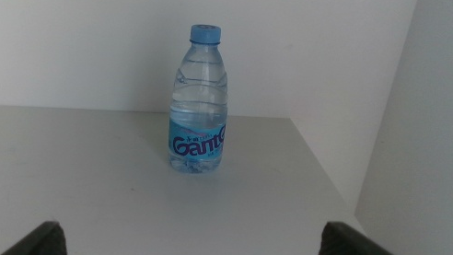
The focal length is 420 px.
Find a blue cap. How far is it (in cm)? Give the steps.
Pixel: (204, 32)
Edge pixels: (191, 34), (220, 34)
Apparent size = 220 - 191 = 29 px
Real size: about 3.3 cm
Depth = focal length * real size / apparent size = 420 * 3.3 / 29 = 47.8 cm
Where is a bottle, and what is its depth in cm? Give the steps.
Pixel: (198, 110)
Edge pixels: (195, 173), (202, 24)
Apparent size = sqrt((202 - 195)^2 + (173 - 24)^2) = 149 px
Real size: about 17.1 cm
Depth = focal length * real size / apparent size = 420 * 17.1 / 149 = 48.2 cm
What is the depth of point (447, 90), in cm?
54.2
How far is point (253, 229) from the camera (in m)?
0.422
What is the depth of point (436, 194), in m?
0.558
